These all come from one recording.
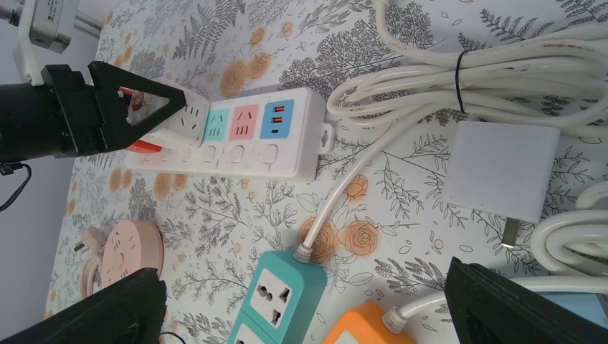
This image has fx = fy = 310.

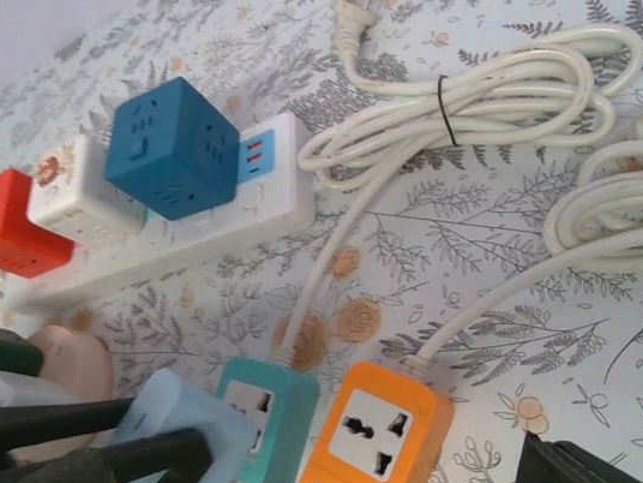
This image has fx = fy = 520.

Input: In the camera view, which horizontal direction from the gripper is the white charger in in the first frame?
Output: right
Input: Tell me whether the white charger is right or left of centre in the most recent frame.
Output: left
